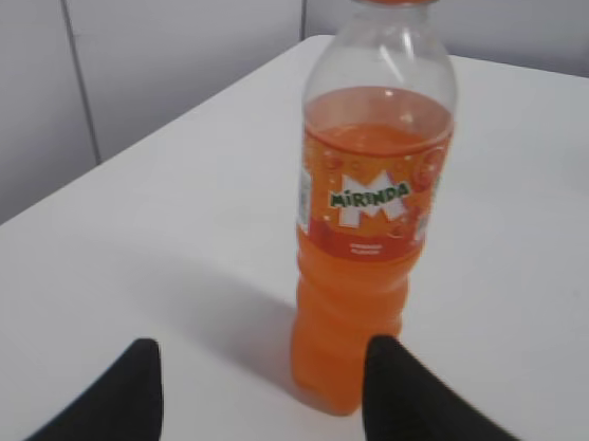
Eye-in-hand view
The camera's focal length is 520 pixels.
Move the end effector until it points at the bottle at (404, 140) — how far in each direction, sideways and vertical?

right by 5.6 centimetres, then up by 3.3 centimetres

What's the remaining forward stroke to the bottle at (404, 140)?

10.2 centimetres

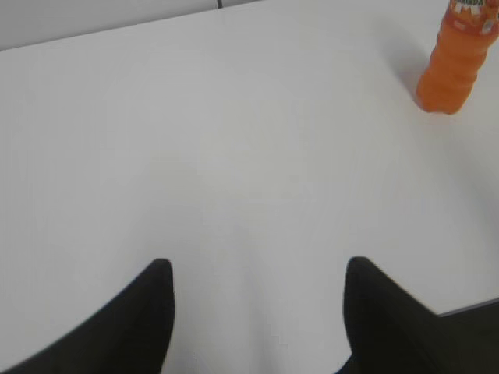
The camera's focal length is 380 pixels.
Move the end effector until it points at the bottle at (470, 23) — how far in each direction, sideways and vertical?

right by 20.1 centimetres, then up by 7.7 centimetres

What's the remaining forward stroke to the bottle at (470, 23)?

28.8 centimetres

